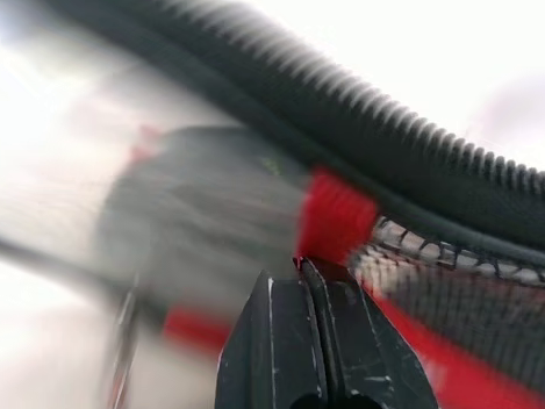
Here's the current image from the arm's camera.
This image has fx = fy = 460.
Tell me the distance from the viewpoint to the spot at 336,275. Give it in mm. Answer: 78 millimeters
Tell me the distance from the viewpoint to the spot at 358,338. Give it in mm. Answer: 67 millimeters
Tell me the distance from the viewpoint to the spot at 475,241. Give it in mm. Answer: 86 millimeters
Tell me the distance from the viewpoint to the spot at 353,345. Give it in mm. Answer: 66 millimeters
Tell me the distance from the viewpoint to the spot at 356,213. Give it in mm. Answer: 87 millimeters
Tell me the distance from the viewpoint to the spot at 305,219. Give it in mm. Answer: 90 millimeters
